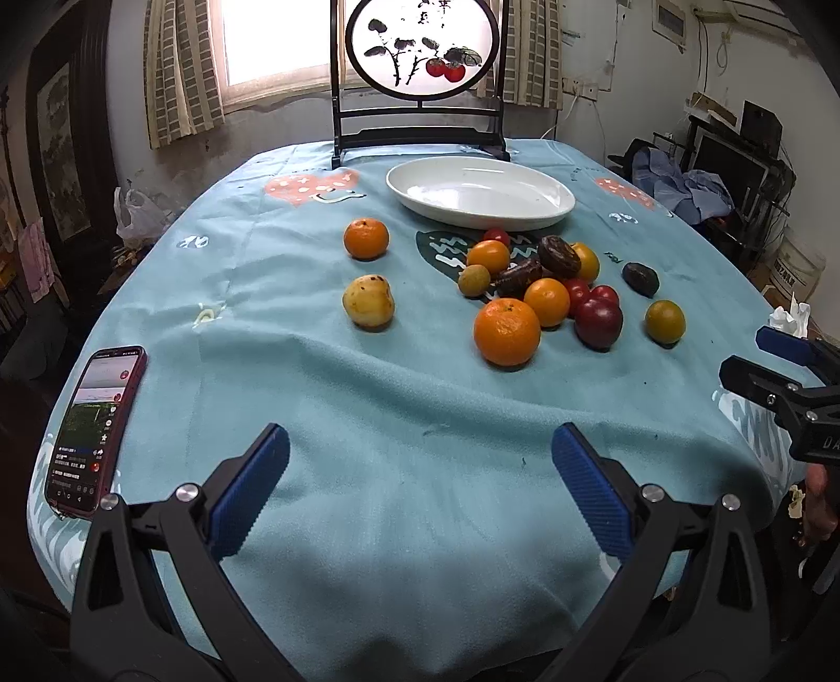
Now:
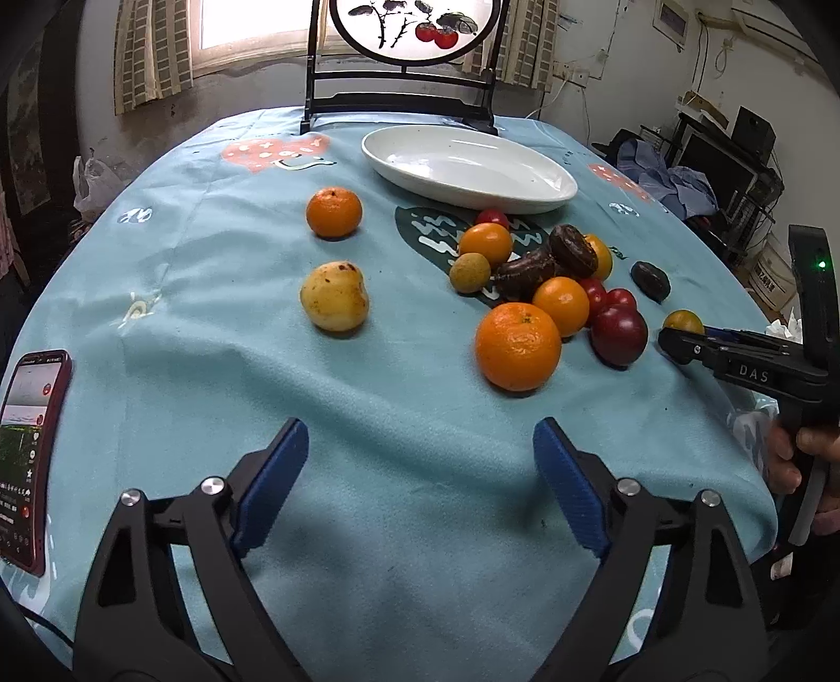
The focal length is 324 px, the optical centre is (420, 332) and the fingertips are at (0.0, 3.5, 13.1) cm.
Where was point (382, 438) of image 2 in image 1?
[400, 392]
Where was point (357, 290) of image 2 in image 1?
[385, 294]
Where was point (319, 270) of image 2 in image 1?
[356, 281]
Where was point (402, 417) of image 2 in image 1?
[416, 378]
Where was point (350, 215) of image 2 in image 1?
[379, 241]
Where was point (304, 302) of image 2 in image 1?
[345, 305]
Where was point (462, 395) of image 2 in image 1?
[464, 368]
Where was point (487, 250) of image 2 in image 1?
[488, 262]
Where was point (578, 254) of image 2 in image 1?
[560, 258]
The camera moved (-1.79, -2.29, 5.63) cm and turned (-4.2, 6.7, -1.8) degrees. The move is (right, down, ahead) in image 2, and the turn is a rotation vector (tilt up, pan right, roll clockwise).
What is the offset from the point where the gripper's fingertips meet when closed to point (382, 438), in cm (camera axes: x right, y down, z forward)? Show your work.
Same point in image 1: (400, 392)
Lens distortion: small
With the camera's turn undone = (400, 392) rotated by (4.2, -6.7, 1.8) degrees = (360, 367)
Parallax in y = 367 − 438 = -71 px
Pixels from centre = 367 − 332 = 35 px
Depth = (focal length × move down − pixels from centre × move ahead) ÷ parallax = (324 × (-2.29) − 35 × 5.63) ÷ (-71) = (-741.96 − 197.05) ÷ (-71) = -939.01 ÷ (-71) = 13.2 cm
Right of the camera ≈ -1.6 cm
Down from the camera ≈ 4.5 cm
From the fingertips = (right, down, depth) − fingertips = (-1.6, 4.5, 13.2) − (0.0, 3.5, 13.1) = (-1.6, 1.0, 0.1) cm
If I closed now, would that point be between the fingertips? maybe
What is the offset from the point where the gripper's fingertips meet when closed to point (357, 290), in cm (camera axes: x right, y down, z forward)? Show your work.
Same point in image 1: (385, 294)
Lens distortion: small
With the camera's turn undone = (385, 294) rotated by (4.2, -6.7, 1.8) degrees = (347, 267)
Parallax in y = 267 − 290 = -23 px
Pixels from centre = 267 − 332 = -65 px
Depth = (focal length × move down − pixels from centre × move ahead) ÷ parallax = (324 × (-2.29) − (-65) × 5.63) ÷ (-23) = (-741.96 − (-365.95)) ÷ (-23) = -376.01 ÷ (-23) = 16.3 cm
Right of the camera = (x − centre x) × depth ÷ focal length = (357 − 420) × 16.3 ÷ 324 = -3.2 cm
Down from the camera = (y − centre y) × depth ÷ focal length = (290 − 332) × 16.3 ÷ 324 = -2.1 cm
From the fingertips = (right, down, depth) − fingertips = (-3.2, -2.1, 16.3) − (0.0, 3.5, 13.1) = (-3.2, -5.6, 3.2) cm
If I closed now, would that point be between the fingertips? no
